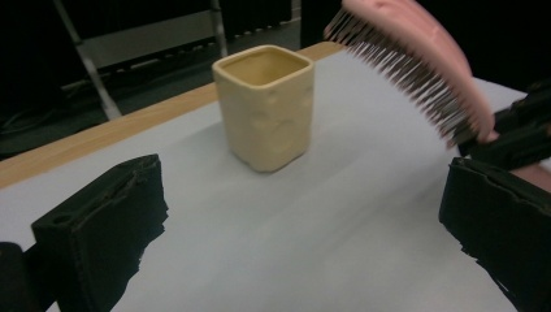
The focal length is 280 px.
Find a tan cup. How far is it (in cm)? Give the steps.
Position in the image: (264, 74)
Edges: (263, 46), (263, 170)
Size in the image = 170 - 46 = 124 px
Real size ~ 13.9 cm
Depth = focal length * real size / size in the image = 280 * 13.9 / 124 = 31.4 cm
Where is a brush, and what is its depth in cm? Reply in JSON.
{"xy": [389, 31], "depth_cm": 14.5}
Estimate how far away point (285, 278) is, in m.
0.23
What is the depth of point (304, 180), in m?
0.31
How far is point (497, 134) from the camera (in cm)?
18.2
